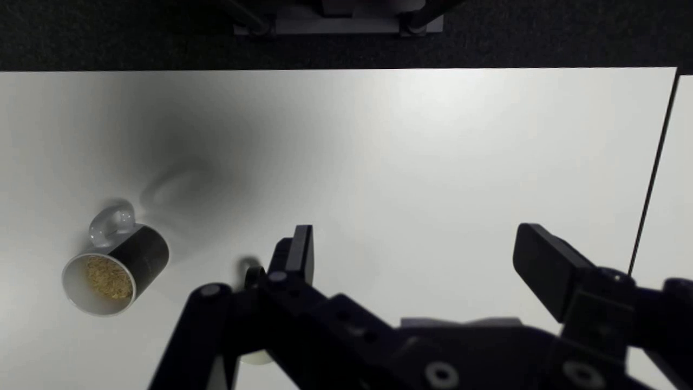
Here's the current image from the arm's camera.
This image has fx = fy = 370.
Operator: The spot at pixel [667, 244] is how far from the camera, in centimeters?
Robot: 55.5
